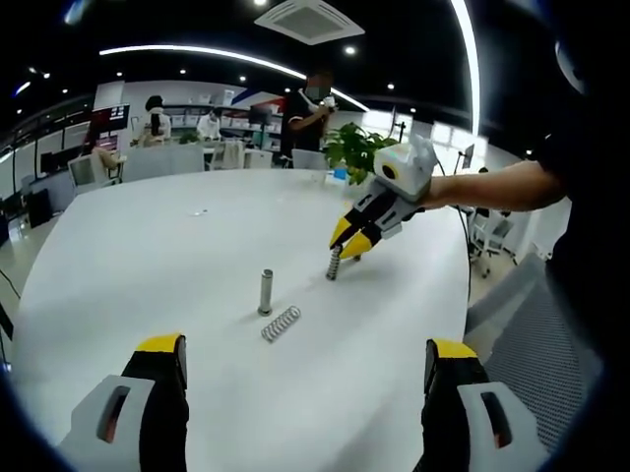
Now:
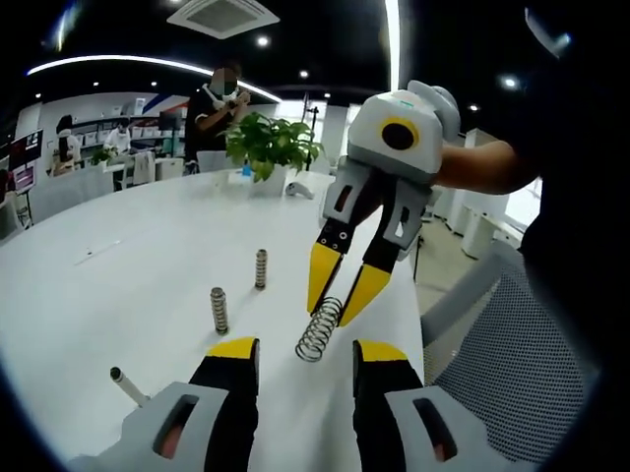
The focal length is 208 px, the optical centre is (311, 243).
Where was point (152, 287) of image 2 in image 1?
[270, 243]
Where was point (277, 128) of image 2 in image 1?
[372, 140]
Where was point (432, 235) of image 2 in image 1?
[498, 267]
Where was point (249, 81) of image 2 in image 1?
[338, 87]
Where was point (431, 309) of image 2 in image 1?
[476, 303]
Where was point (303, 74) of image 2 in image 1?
[390, 86]
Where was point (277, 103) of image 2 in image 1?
[364, 112]
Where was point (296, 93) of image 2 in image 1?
[383, 104]
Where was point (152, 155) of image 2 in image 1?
[242, 145]
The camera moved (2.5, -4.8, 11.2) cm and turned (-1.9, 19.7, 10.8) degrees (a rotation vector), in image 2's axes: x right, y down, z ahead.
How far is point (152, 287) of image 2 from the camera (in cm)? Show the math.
In image 1: (270, 243)
Lens distortion: too large to triangulate
Depth by eye ~ 22.7 cm
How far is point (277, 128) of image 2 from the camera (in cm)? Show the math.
In image 1: (372, 140)
Lens distortion: too large to triangulate
Depth by eye ~ 69.1 cm
